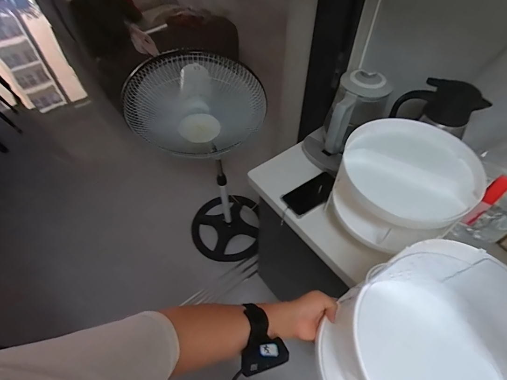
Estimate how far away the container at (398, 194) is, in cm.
58.1
